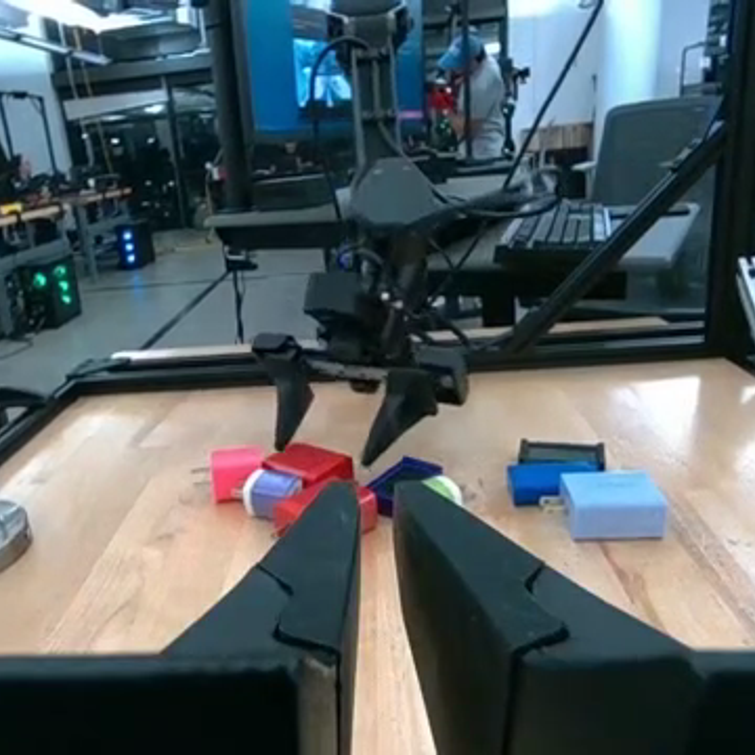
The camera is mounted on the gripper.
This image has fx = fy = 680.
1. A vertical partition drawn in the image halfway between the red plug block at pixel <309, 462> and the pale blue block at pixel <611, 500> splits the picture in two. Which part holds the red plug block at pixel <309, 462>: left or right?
left
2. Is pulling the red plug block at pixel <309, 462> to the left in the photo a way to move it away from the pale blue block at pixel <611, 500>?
yes
